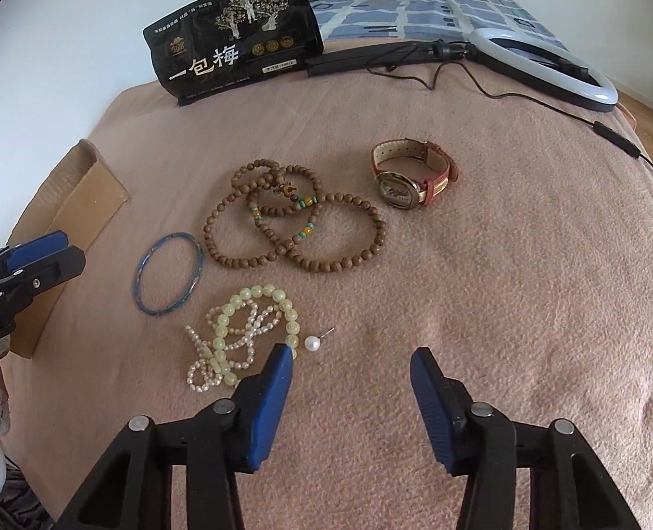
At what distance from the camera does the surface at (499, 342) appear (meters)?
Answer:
Its depth is about 0.139m.
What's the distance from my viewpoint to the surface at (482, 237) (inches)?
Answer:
6.7in, roughly.
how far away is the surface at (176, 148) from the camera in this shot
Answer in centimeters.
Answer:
Around 29.9cm.
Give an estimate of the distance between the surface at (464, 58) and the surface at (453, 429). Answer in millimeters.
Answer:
About 433mm, straight-line.
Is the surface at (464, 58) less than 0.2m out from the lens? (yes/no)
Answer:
no
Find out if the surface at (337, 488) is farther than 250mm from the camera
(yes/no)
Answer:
no
